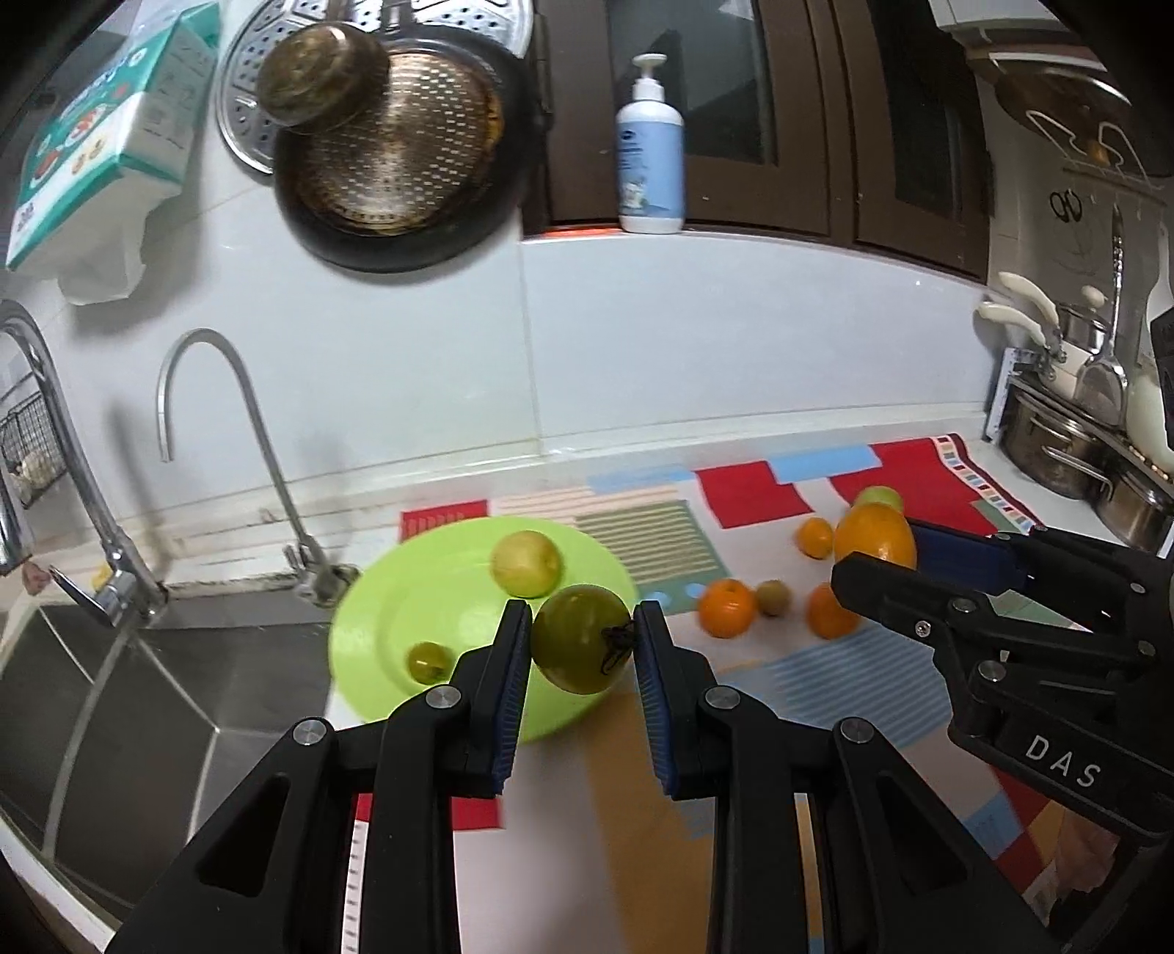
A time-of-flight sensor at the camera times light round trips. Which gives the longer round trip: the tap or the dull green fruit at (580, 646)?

the tap

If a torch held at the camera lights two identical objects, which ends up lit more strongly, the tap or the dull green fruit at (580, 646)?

the dull green fruit

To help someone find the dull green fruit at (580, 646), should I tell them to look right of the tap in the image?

yes

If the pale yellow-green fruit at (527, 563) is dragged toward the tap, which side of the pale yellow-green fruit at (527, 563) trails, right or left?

right

